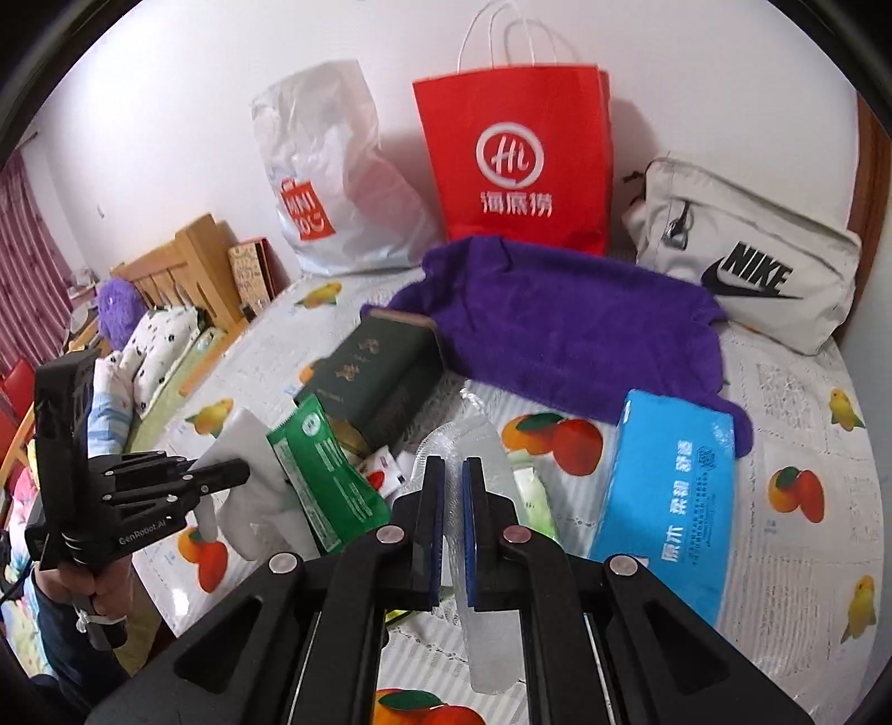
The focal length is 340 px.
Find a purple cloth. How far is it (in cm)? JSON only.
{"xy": [568, 330], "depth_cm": 34.2}
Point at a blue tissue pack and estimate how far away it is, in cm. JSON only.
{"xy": [667, 512], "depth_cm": 15.6}
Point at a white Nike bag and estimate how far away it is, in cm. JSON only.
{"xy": [683, 214], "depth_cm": 30.5}
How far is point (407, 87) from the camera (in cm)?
40.0
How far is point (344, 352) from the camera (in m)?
0.29
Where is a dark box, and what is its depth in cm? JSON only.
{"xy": [382, 373], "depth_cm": 26.3}
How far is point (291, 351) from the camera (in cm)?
41.0
